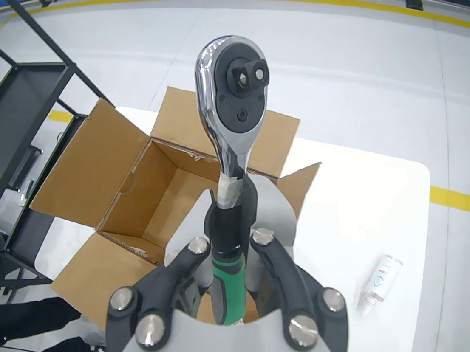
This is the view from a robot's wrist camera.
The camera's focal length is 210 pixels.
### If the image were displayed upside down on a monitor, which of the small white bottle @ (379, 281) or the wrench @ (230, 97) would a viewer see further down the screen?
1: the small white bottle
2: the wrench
2

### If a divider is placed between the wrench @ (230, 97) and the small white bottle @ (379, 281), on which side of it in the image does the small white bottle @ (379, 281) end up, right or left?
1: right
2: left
1

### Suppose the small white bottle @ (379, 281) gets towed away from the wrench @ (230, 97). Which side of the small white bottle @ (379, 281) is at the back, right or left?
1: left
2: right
1

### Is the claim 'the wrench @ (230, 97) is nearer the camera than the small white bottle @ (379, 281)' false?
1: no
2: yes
1

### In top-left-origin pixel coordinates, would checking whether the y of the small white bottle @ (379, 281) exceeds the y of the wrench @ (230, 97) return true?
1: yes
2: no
1

